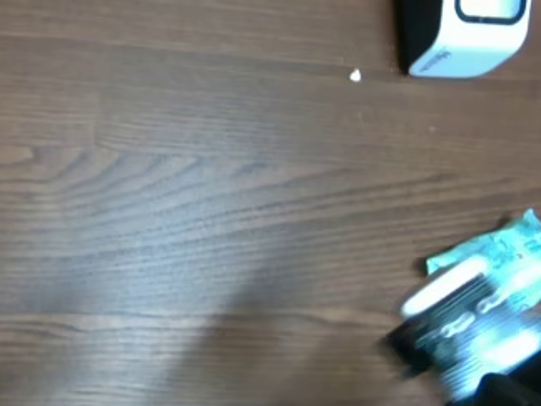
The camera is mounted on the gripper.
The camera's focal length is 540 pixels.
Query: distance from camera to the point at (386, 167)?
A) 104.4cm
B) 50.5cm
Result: B
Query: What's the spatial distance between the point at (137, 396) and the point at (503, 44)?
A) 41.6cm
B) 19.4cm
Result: A
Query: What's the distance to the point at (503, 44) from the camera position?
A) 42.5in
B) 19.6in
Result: B
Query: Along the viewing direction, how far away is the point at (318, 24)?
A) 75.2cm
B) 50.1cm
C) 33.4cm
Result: B
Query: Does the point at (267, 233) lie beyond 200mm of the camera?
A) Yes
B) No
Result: A
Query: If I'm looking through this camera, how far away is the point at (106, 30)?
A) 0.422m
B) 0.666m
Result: A
